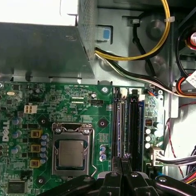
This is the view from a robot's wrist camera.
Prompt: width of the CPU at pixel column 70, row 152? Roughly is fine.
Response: About 3 cm

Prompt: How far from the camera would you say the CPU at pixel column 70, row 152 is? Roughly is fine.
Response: About 20 cm

